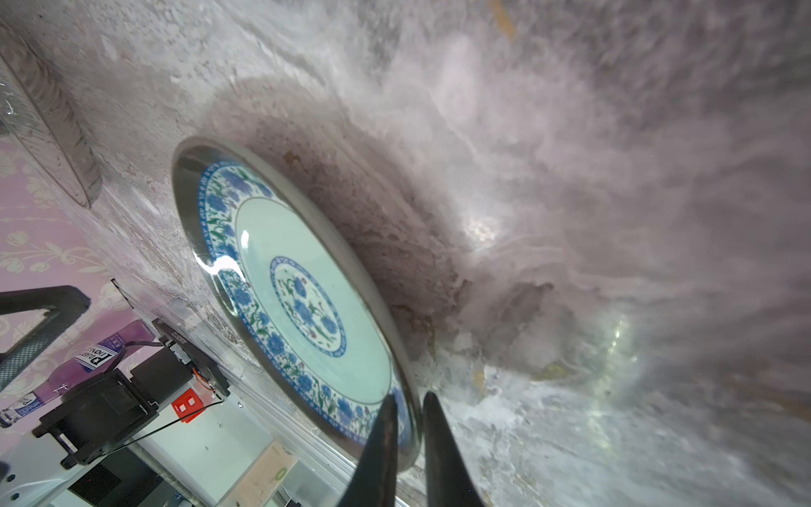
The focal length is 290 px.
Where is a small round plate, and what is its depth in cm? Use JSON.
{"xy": [297, 294], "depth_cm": 14.0}
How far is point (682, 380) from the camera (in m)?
0.066
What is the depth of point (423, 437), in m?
0.091
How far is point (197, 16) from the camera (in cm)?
9.4
